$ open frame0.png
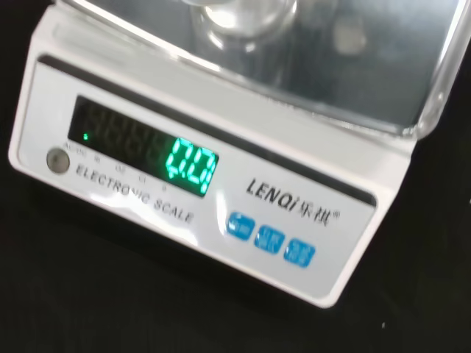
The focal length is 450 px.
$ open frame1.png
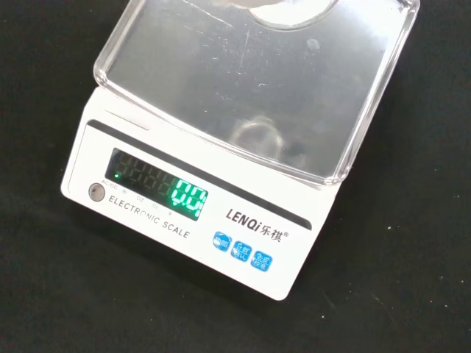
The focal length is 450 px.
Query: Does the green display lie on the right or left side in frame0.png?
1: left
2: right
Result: 1
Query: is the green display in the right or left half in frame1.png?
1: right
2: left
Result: 2
